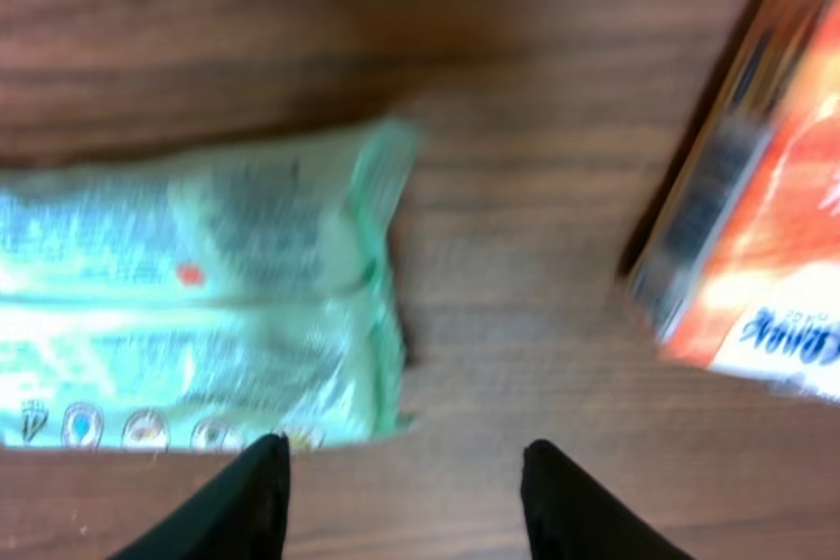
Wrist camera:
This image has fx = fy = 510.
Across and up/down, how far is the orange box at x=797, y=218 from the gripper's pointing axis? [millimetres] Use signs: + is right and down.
[71, -43]

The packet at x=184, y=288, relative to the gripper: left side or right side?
left

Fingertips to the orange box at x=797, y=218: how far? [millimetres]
85

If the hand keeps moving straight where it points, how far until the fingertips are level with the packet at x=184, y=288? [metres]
0.033

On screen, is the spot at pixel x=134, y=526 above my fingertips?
no

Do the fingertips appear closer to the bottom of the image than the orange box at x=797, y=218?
yes

